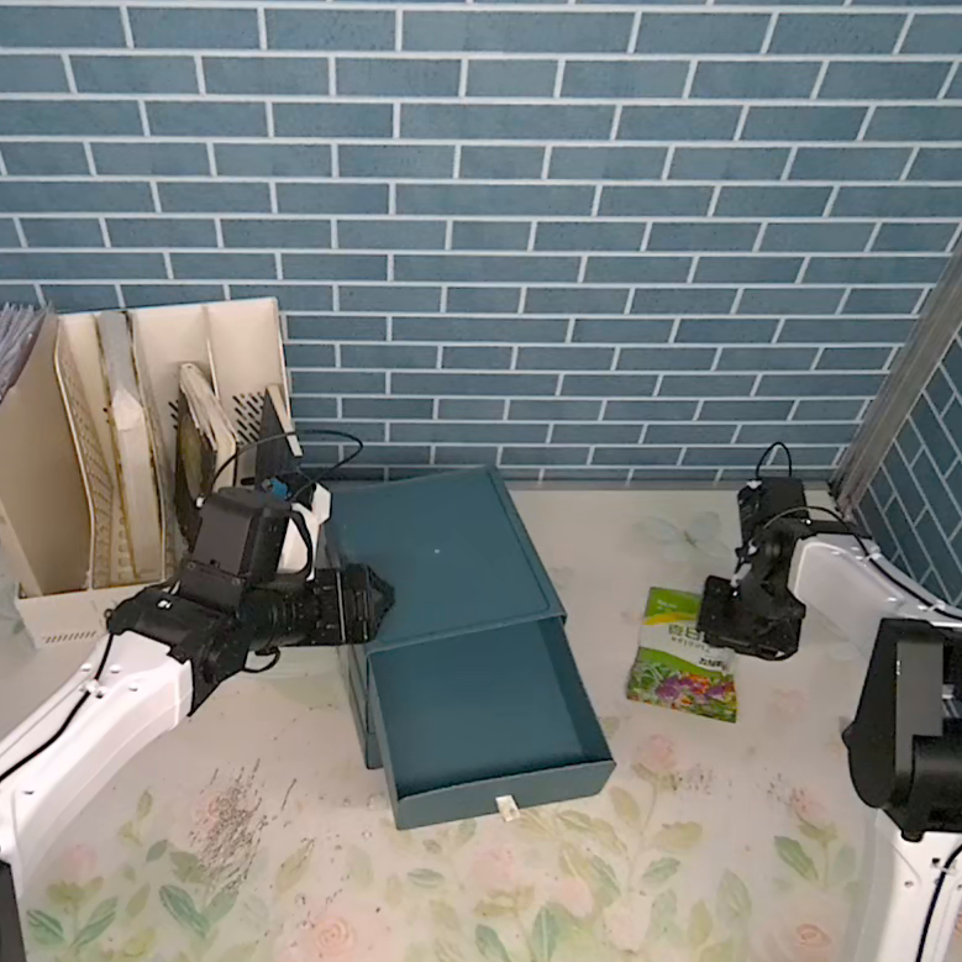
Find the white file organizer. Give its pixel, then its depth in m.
(80, 461), 1.041 m
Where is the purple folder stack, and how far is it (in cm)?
(6, 335), 95.8 cm
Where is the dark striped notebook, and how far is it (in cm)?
(255, 414), 117.5 cm
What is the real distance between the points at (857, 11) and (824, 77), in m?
0.06
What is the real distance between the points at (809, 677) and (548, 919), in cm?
42.8
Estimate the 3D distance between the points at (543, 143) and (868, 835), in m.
0.70
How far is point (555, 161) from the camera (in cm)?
93.3
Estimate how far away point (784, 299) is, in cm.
105.5
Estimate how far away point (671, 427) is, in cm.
120.0
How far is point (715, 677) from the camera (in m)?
1.04
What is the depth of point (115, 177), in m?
0.94
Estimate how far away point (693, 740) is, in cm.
99.6
